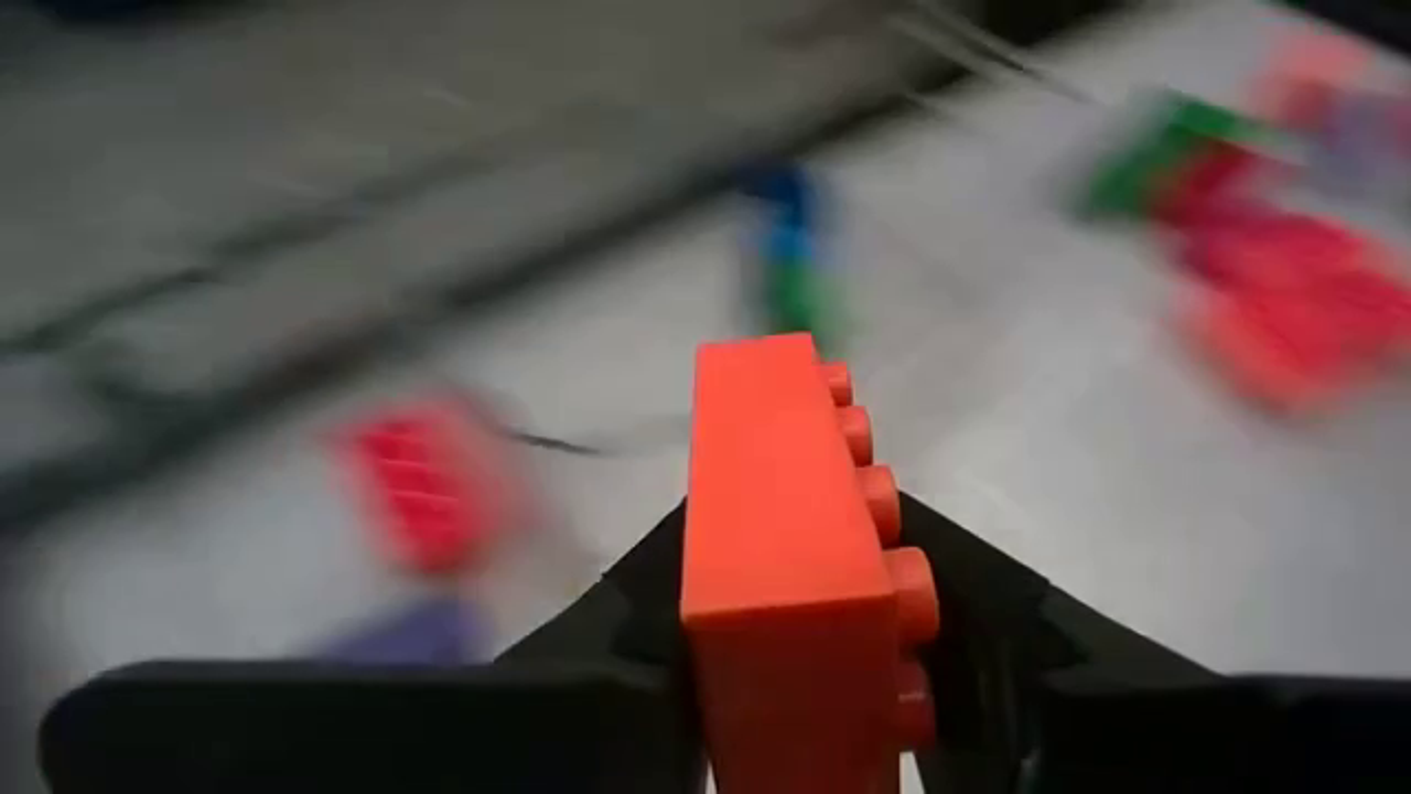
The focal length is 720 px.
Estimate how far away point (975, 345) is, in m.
0.34
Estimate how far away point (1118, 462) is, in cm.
30.9
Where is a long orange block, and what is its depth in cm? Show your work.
Location: (783, 552)
Edges: (682, 563), (929, 563)
Apparent size = 929 − 682 = 247 px
Real size ≈ 2.4 cm
Depth = focal length × real size / apparent size = 720 × 2.4 / 247 = 7.0 cm
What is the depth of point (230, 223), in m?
0.38
